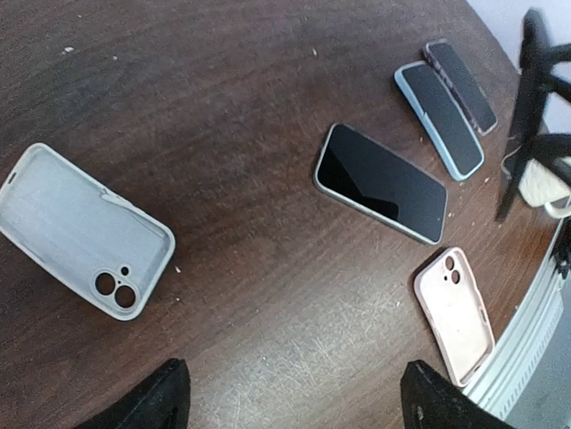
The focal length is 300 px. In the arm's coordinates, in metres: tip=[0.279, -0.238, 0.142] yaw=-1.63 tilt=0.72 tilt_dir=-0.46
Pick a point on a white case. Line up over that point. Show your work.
White case: at (82, 231)
Going straight down, the gripper lands at: (240, 331)
Offset right in the image ≈ -0.123 m
Offset up in the image ≈ 0.066 m
Image right, in the arm's axes = (cos(yaw), sin(yaw)) = (cos(-1.63), sin(-1.63)) = (-0.059, -0.998)
Image up, in the arm's axes = (-sin(yaw), cos(yaw)) = (0.998, -0.059)
Move = offset right × image right + offset up × image up = -0.123 × (-0.059, -0.998) + 0.066 × (0.998, -0.059) = (0.073, 0.119) m
Target = tip + move = (0.279, -0.238) + (0.073, 0.119) = (0.352, -0.119) m
Length of the move = √(0.073² + 0.119²) = 0.140 m
Already lined up (within 0.02 m)? 0.140 ≥ 0.02, so no
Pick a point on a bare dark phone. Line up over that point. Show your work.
Bare dark phone: at (441, 54)
Going straight down, the gripper lands at: (240, 331)
Offset right in the image ≈ 0.255 m
Offset up in the image ≈ 0.346 m
Image right, in the arm's axes = (cos(yaw), sin(yaw)) = (cos(-1.63), sin(-1.63)) = (-0.059, -0.998)
Image up, in the arm's axes = (-sin(yaw), cos(yaw)) = (0.998, -0.059)
Move = offset right × image right + offset up × image up = 0.255 × (-0.059, -0.998) + 0.346 × (0.998, -0.059) = (0.330, -0.275) m
Target = tip + move = (0.279, -0.238) + (0.330, -0.275) = (0.609, -0.513) m
Length of the move = √(0.330² + (-0.275)²) = 0.430 m
Already lined up (within 0.02 m)? 0.430 ≥ 0.02, so no
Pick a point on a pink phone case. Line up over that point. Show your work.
Pink phone case: at (447, 290)
Going straight down, the gripper lands at: (240, 331)
Offset right in the image ≈ 0.214 m
Offset up in the image ≈ 0.027 m
Image right, in the arm's axes = (cos(yaw), sin(yaw)) = (cos(-1.63), sin(-1.63)) = (-0.059, -0.998)
Image up, in the arm's axes = (-sin(yaw), cos(yaw)) = (0.998, -0.059)
Move = offset right × image right + offset up × image up = 0.214 × (-0.059, -0.998) + 0.027 × (0.998, -0.059) = (0.014, -0.215) m
Target = tip + move = (0.279, -0.238) + (0.014, -0.215) = (0.293, -0.453) m
Length of the move = √(0.014² + (-0.215)²) = 0.215 m
Already lined up (within 0.02 m)? 0.215 ≥ 0.02, so no
